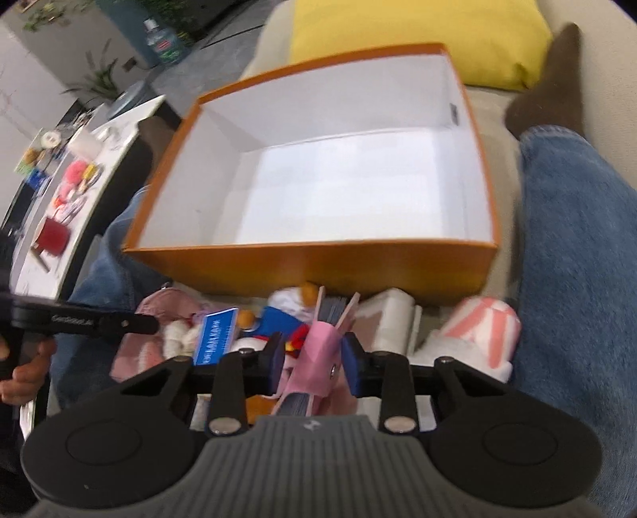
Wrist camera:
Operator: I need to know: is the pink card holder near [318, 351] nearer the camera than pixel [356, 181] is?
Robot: Yes
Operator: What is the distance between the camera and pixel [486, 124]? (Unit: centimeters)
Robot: Approx. 29.6cm
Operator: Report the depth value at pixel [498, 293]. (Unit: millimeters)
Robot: Approx. 224mm
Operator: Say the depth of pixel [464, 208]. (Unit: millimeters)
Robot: Approx. 251mm
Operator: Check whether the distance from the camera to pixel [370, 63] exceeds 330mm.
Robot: No
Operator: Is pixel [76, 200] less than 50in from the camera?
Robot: Yes
